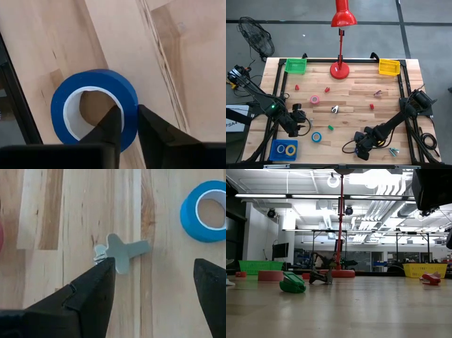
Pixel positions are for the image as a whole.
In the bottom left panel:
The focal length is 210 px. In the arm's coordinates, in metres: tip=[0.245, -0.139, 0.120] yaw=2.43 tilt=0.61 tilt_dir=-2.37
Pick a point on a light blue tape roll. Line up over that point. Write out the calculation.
Light blue tape roll: pixel (213, 211)
Going straight down, the gripper lands at: (139, 281)
Error right in the image ≈ 0.083 m
Error up in the image ≈ 0.077 m
Image right, in the arm's axes = (cos(yaw), sin(yaw)) = (cos(2.43), sin(2.43)) = (-0.757, 0.653)
Image up, in the arm's axes = (-sin(yaw), cos(yaw)) = (-0.653, -0.757)
Move = error right × image right + error up × image up = 0.083 × (-0.757, 0.653) + 0.077 × (-0.653, -0.757) = (-0.113, -0.004) m
Goal = tip + move = (0.245, -0.139) + (-0.113, -0.004) = (0.132, -0.143) m
Distance to move = √((-0.113)² + (-0.004)²) = 0.113 m
Lined up before moving (within 0.02 m)? 0.113 ≥ 0.02, so no
